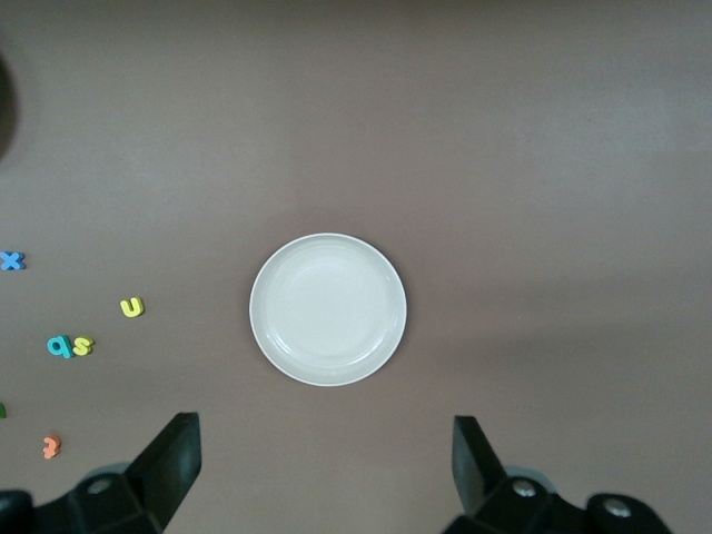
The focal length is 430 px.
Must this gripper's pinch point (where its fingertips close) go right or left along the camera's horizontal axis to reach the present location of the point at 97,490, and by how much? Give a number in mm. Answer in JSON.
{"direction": "left", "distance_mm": 53}

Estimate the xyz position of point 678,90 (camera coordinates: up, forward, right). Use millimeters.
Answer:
(222, 531, 398)

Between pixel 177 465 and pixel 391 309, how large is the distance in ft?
1.434

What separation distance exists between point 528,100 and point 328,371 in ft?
1.409

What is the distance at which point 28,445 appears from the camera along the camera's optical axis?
0.601 meters

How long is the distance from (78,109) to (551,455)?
2.549 feet

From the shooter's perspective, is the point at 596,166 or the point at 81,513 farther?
the point at 596,166

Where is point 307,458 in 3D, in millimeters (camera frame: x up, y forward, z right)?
(-266, 599, -71)

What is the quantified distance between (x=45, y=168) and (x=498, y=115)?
1.916 feet

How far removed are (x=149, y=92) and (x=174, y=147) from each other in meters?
0.073

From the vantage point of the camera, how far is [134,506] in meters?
0.103

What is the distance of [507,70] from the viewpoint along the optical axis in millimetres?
529

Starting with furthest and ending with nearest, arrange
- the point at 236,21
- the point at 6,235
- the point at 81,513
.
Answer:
the point at 6,235 → the point at 236,21 → the point at 81,513

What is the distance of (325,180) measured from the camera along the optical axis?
0.549 meters

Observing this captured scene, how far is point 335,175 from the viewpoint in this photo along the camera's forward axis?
1.797 feet

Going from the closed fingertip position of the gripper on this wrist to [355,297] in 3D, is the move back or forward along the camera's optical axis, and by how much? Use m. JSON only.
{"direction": "forward", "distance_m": 0.398}

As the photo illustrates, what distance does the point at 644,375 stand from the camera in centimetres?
57.8

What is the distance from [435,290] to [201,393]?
347 mm

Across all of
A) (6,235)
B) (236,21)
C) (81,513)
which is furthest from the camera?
(6,235)

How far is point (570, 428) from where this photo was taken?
0.589 m

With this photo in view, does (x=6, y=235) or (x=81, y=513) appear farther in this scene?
(x=6, y=235)

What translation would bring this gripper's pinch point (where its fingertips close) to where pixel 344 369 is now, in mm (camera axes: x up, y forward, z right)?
(-74, 407, -8)

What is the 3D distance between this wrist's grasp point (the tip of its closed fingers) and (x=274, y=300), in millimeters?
410

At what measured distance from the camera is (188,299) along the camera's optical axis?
22.50 inches

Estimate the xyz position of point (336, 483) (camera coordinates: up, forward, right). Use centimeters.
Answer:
(-30.3, 60.4, -3.1)

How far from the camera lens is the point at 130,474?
115 millimetres

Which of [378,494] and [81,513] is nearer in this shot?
[81,513]
